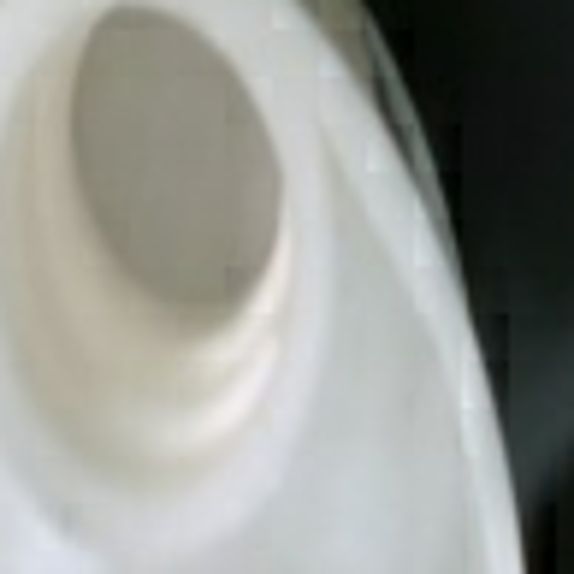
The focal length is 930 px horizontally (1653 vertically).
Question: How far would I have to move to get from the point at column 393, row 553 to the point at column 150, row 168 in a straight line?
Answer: Approximately 1.4 in

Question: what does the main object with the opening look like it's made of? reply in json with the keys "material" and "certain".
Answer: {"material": "smooth white material, probably plastic", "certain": false}

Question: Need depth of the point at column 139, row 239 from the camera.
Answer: Approximately 4.1 in

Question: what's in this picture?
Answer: it's a close-up of a pale, smooth, curved object with a rounded oval opening in it, against a dark background.

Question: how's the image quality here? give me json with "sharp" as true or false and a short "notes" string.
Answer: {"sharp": false, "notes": "soft and low-res, with blocky compression marks"}

